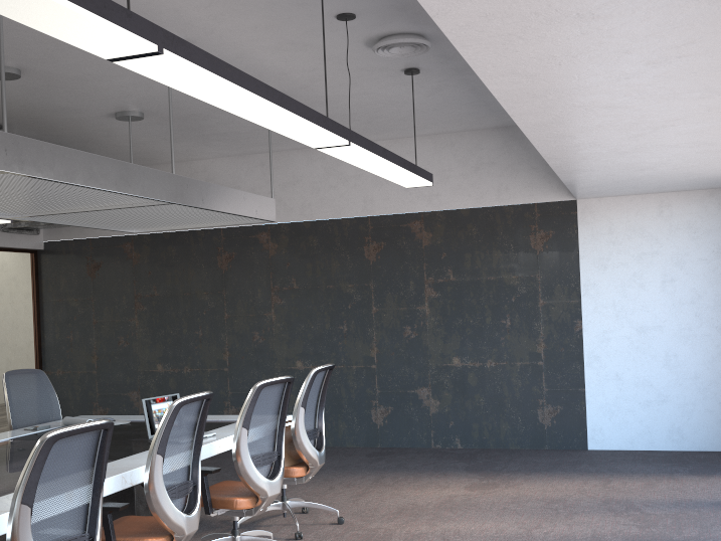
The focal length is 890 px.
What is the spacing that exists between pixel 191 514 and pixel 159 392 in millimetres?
6291

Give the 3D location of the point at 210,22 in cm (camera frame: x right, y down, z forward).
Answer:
(-93, -153, 554)

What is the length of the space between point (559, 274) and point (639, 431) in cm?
176

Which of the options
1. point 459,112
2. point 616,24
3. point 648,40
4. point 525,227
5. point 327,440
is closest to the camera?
point 616,24

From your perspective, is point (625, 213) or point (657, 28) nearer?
point (657, 28)

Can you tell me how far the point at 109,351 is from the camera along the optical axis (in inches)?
425

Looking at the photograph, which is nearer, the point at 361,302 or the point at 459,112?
the point at 459,112

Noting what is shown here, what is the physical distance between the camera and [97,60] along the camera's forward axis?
20.4 feet

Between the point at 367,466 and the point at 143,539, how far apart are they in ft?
14.7

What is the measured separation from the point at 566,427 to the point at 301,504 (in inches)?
147

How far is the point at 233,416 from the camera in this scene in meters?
6.82

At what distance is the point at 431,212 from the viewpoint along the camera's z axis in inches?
378

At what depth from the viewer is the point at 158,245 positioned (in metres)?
10.6

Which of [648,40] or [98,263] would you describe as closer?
[648,40]

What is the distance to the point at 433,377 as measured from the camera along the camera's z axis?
955cm

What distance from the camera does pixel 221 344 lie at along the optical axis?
33.9 ft

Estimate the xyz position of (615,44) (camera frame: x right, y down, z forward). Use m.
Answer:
(1.00, -0.88, 3.54)

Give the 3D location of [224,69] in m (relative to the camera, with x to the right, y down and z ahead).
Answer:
(-0.53, -0.78, 3.49)

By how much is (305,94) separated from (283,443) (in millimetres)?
3239

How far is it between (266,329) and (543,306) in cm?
311

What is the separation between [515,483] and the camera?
7.54m

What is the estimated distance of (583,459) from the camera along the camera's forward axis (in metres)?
8.54

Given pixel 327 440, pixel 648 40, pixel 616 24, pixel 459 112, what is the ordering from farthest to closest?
1. pixel 327 440
2. pixel 459 112
3. pixel 648 40
4. pixel 616 24
